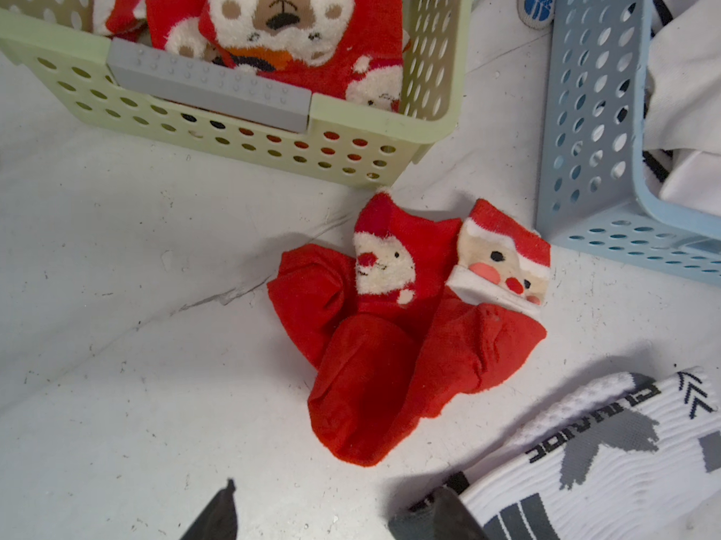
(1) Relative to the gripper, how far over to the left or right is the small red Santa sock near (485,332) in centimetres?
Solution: right: 7.3
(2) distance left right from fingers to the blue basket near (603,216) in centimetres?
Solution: right: 14.5
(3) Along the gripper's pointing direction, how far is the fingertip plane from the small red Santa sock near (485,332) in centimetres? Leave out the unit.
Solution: 9.3
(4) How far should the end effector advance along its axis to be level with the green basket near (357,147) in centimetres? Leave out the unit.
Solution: 13.9
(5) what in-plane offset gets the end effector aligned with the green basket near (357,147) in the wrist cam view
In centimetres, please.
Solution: right: 0.9, up: 7.2
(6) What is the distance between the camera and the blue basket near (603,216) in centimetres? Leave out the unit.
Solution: 19.8
